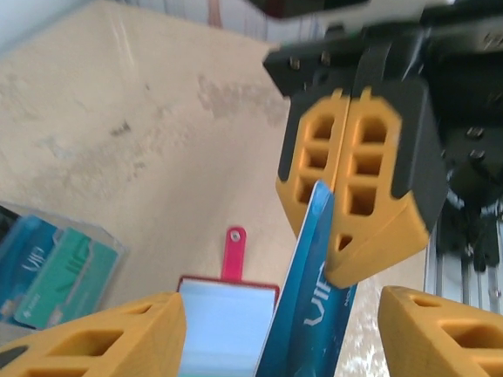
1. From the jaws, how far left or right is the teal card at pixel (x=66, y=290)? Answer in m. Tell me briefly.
Estimate: 0.191 metres to the left.
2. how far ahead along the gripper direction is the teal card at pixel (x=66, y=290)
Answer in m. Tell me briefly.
Roughly 0.159 metres ahead of the tips.
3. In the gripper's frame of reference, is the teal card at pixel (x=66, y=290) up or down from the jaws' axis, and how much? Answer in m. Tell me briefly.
You'd move 0.153 metres down.
